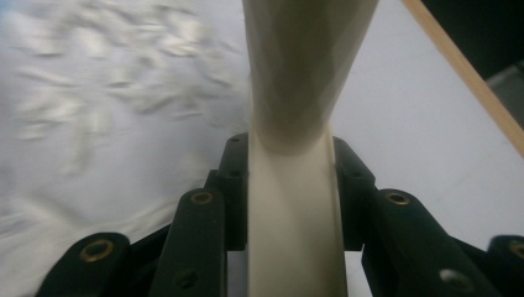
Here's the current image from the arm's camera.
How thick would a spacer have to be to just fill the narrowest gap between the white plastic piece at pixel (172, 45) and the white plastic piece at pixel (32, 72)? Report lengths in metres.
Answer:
0.05
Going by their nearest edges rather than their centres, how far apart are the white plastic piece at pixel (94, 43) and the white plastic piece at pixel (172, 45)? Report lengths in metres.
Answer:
0.03
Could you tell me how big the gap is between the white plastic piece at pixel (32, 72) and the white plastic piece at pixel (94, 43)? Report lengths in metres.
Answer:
0.02
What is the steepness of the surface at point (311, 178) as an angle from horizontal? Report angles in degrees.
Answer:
25
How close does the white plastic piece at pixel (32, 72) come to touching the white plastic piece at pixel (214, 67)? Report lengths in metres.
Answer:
0.07
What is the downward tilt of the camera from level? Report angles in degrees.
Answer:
57
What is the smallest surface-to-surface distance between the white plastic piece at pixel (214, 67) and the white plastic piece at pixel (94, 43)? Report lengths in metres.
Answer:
0.05
